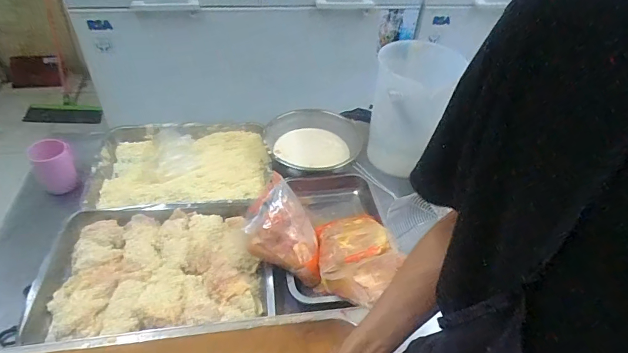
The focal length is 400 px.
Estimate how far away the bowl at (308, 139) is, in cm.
96.2
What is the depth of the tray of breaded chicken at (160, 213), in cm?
70.7
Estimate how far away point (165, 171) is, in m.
0.874
